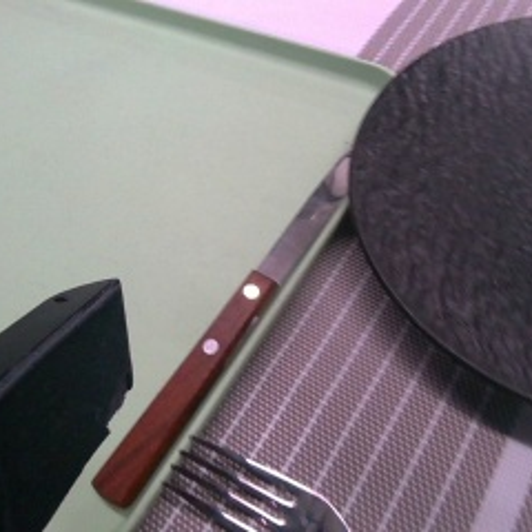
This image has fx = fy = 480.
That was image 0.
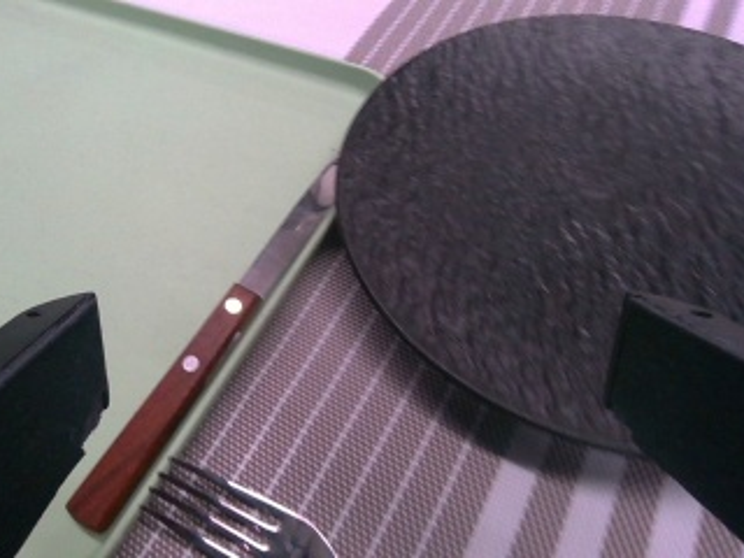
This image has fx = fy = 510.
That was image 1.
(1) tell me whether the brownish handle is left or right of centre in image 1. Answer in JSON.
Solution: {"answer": "left"}
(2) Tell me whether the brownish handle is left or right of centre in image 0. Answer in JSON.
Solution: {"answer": "left"}
